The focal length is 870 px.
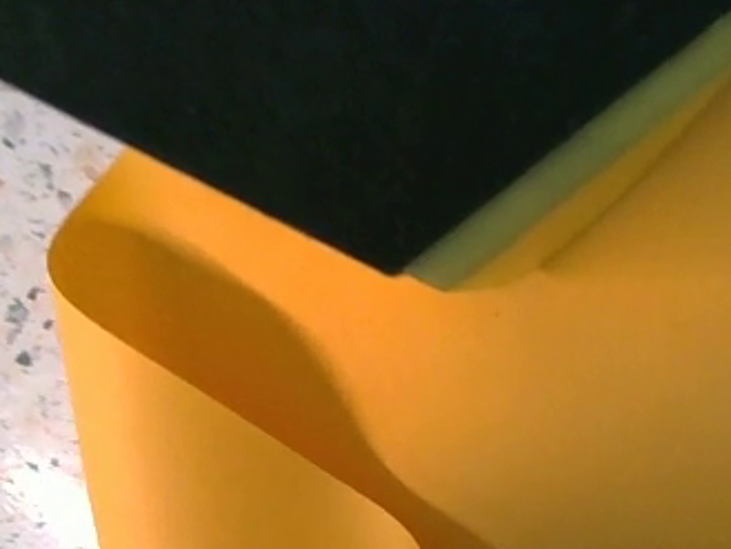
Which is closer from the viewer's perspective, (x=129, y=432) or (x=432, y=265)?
(x=432, y=265)

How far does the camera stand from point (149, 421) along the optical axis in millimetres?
102

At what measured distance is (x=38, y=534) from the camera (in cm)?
11.4

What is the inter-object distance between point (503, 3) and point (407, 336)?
5.3 cm

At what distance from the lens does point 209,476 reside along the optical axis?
10.0cm

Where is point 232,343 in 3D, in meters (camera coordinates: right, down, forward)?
(-0.016, 0.009, 0.108)

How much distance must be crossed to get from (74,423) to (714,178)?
0.279ft

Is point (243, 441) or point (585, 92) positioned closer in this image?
point (585, 92)

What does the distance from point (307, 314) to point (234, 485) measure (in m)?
0.02

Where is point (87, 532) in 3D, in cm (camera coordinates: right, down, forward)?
(-3.6, 3.4, 11.3)

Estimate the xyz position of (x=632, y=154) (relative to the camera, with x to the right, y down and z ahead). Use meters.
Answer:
(0.021, -0.009, 0.069)

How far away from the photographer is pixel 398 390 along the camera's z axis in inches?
4.02

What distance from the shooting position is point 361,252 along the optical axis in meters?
0.06

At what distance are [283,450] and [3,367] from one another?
44mm

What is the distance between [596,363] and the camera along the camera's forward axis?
0.316ft

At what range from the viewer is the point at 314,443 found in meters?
0.10

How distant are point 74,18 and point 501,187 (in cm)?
3.0

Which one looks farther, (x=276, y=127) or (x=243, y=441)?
(x=243, y=441)

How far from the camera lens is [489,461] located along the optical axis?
0.10 m

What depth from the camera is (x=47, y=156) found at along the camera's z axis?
0.399 feet
